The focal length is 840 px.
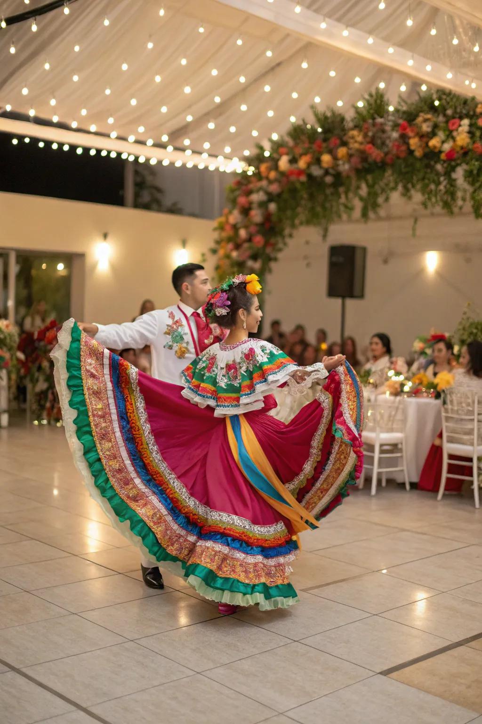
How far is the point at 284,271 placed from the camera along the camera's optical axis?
47.4 ft

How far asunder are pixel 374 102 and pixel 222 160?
3.77 metres

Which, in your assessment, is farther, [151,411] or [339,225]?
[339,225]

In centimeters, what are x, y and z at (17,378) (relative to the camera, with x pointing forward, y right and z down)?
(1049, -281, 20)

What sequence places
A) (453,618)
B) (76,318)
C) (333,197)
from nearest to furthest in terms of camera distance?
1. (453,618)
2. (333,197)
3. (76,318)

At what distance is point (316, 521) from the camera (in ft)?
12.9

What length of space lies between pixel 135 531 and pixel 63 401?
2.20 feet

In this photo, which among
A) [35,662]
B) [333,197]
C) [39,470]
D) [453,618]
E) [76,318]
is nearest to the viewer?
[35,662]

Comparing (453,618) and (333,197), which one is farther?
(333,197)

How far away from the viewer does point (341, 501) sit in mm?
4000

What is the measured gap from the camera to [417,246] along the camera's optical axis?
40.9 feet

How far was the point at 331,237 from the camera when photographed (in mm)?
13625

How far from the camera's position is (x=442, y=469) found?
22.1 ft

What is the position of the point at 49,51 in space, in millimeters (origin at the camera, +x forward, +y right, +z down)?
(7949, -1819, -2951)

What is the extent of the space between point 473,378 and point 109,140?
5.72m

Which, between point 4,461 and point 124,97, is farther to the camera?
point 124,97

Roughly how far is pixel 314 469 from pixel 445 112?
482 cm

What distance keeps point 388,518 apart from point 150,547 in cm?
257

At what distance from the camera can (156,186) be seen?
42.0ft

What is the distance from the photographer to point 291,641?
342 cm

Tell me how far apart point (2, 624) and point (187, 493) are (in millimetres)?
952

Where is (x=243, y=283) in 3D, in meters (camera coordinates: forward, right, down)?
(3.86, 0.01, -0.36)

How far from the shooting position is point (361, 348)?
1316 centimetres
